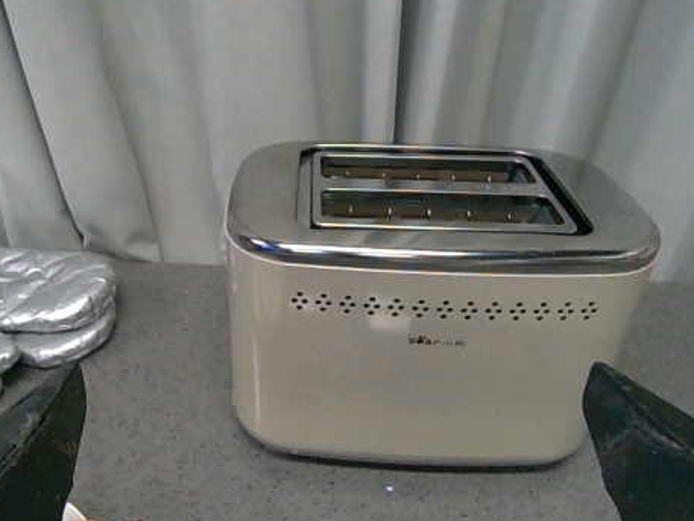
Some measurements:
breadth of the beige toaster - 23.3 centimeters
the beige toaster depth from viewpoint - 33.0 centimeters
